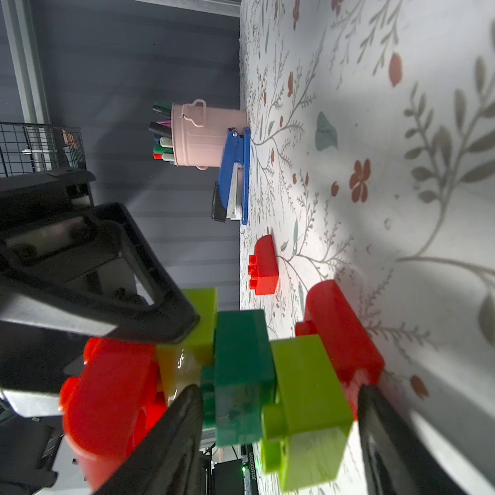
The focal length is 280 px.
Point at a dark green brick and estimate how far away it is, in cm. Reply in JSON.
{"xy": [239, 351], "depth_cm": 9.5}
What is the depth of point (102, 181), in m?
0.56
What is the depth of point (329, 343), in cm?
10.3
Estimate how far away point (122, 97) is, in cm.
52.5
